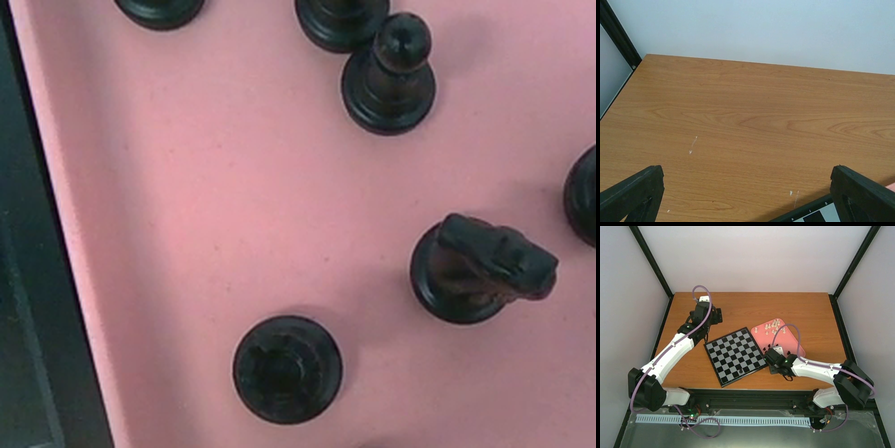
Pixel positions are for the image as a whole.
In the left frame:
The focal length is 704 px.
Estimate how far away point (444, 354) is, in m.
0.119
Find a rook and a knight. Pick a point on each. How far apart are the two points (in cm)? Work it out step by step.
Rook: pixel (286, 369), depth ≈ 10.9 cm
Knight: pixel (473, 267), depth ≈ 9.7 cm
Difference across the image ≈ 3.1 cm
Depth difference = 10.9 - 9.7 = 1.2 cm
Total distance = √(difference across the image² + depth difference²) = √(3.1² + 1.2²) = 3.3 cm
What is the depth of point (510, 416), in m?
0.120
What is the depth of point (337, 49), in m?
0.117
